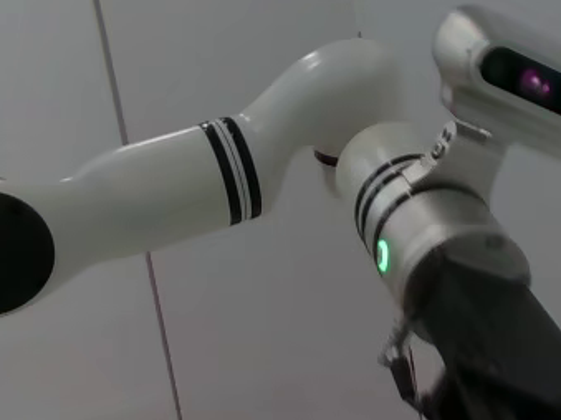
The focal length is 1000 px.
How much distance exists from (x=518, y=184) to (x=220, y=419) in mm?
519

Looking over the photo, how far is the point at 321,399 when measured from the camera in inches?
53.27

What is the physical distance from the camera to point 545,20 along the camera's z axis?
1159mm

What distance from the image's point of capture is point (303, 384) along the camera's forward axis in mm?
1351

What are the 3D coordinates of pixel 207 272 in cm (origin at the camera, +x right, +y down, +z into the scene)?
(-9.4, 8.1, 132.5)

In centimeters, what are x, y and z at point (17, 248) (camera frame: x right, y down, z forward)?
(-12.9, 1.9, 51.6)

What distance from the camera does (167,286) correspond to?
1339 mm

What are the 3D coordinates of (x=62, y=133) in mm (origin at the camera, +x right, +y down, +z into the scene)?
(-267, -95, 1279)

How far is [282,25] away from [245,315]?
15.14 inches

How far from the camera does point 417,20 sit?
117.4 cm

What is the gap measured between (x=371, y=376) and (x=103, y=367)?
1.182 ft

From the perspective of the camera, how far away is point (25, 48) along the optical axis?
1270mm

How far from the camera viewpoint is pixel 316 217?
4.213ft

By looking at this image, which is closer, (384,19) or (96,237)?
(96,237)

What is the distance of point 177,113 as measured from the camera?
1248 mm

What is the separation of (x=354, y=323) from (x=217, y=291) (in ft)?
0.606

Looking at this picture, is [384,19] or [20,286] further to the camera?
[384,19]

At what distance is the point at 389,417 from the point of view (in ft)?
4.414

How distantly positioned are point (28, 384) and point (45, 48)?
45.8 cm

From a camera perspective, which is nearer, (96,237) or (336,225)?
(96,237)

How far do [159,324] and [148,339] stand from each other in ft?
0.091
